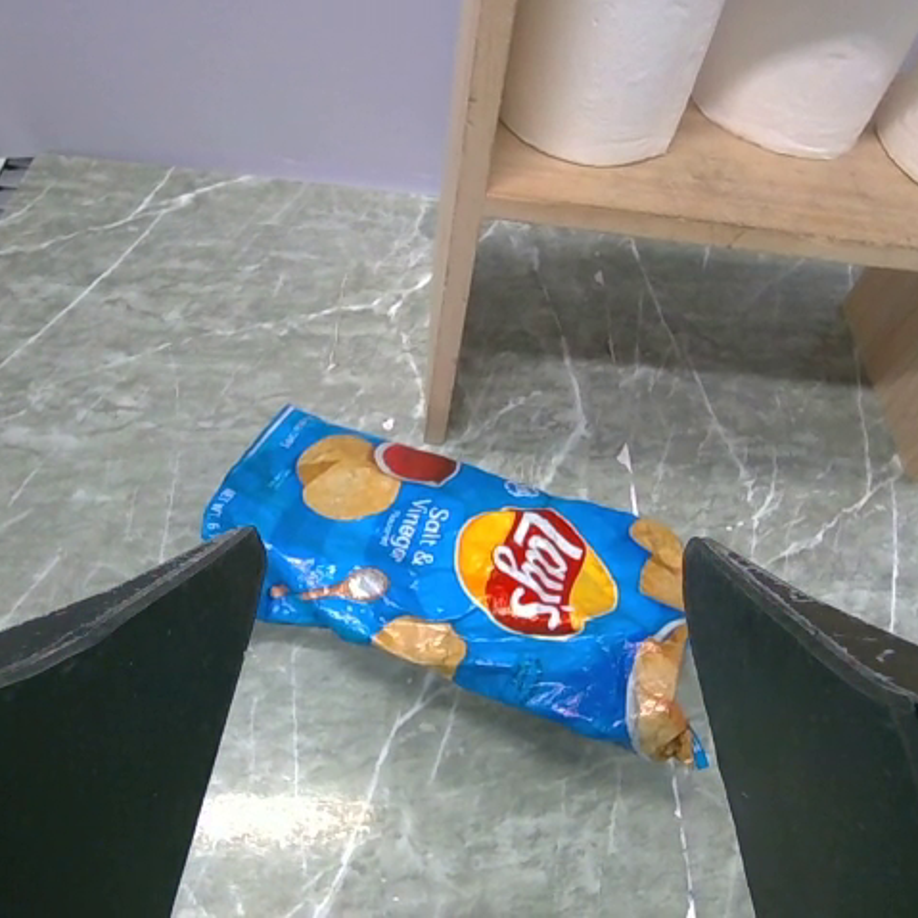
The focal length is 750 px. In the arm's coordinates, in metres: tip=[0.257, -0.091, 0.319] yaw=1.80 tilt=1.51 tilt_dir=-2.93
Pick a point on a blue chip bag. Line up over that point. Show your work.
Blue chip bag: at (533, 596)
Going straight down, the gripper lands at: (382, 833)
Gap right in the picture ≈ 0.067 m
Gap up in the picture ≈ 0.109 m
Picture right, in the arm's axes = (cos(yaw), sin(yaw)) = (cos(1.80), sin(1.80)) = (-0.227, 0.974)
Picture up, in the arm's axes = (-sin(yaw), cos(yaw)) = (-0.974, -0.227)
Move = gap right * picture right + gap up * picture up = 0.067 * (-0.227, 0.974) + 0.109 * (-0.974, -0.227) = (-0.121, 0.041) m
Target = tip + move = (0.257, -0.091) + (-0.121, 0.041) = (0.136, -0.050) m
Distance to move = sqrt((-0.121)^2 + 0.041^2) = 0.128 m
Already lined up (within 0.02 m)? 0.128 >= 0.02, so no
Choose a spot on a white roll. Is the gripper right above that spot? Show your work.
White roll: at (602, 69)
Going straight down, the gripper lands at: (382, 833)
Gap right in the picture ≈ 0.061 m
Gap up in the picture ≈ 0.291 m
Picture right, in the arm's axes = (cos(yaw), sin(yaw)) = (cos(1.80), sin(1.80)) = (-0.227, 0.974)
Picture up, in the arm's axes = (-sin(yaw), cos(yaw)) = (-0.974, -0.227)
Move = gap right * picture right + gap up * picture up = 0.061 * (-0.227, 0.974) + 0.291 * (-0.974, -0.227) = (-0.297, -0.007) m
Target = tip + move = (0.257, -0.091) + (-0.297, -0.007) = (-0.040, -0.098) m
Distance to move = sqrt((-0.297)^2 + (-0.007)^2) = 0.297 m
Lined up (within 0.02 m)? 0.297 >= 0.02, so no
